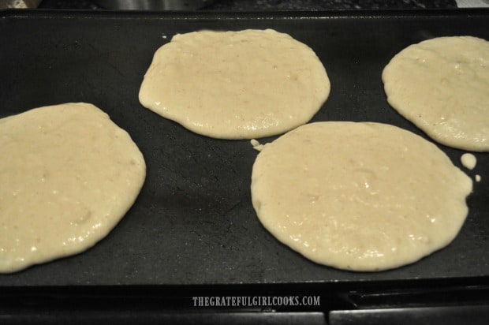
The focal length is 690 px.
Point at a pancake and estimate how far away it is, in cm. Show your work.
Position in the image: (358, 194)
Edges: (252, 181), (467, 208)
Size in the image = √((467 - 252)² + (208 - 181)²) = 217 px
Actual size ≈ 13.0 cm
Distance = focal length · actual size / size in the image = 690 · 13.0 / 217 = 41.3 cm
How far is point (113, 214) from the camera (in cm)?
40.5
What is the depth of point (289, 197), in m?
0.41
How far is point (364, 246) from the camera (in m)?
0.39
